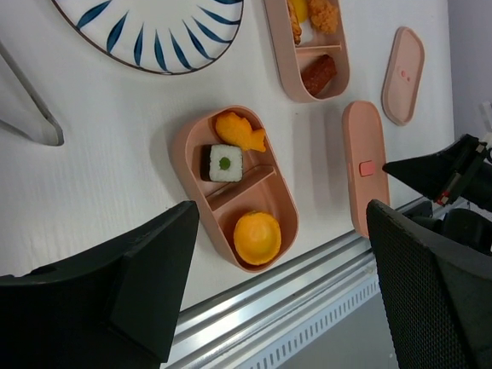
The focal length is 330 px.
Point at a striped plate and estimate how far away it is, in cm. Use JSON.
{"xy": [159, 15], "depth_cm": 33.5}
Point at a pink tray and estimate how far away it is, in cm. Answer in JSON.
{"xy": [262, 190], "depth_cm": 42.3}
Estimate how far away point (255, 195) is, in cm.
41.8
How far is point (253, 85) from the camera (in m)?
0.42
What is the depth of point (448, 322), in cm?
7.6
